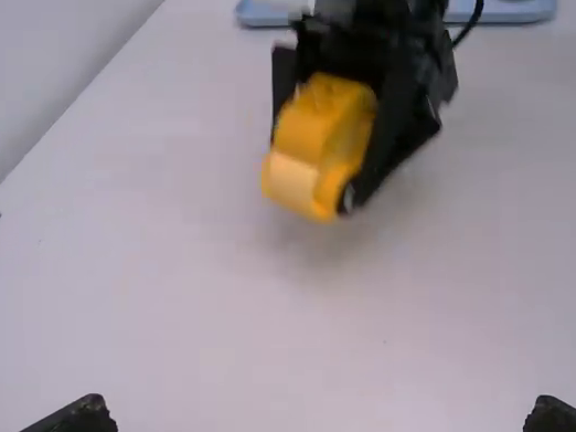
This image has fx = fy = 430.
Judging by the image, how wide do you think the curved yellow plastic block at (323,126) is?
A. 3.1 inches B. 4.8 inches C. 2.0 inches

C

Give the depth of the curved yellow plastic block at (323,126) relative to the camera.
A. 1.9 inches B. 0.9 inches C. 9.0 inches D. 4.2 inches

C

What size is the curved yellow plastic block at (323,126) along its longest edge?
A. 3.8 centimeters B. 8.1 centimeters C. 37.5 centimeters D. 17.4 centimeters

B

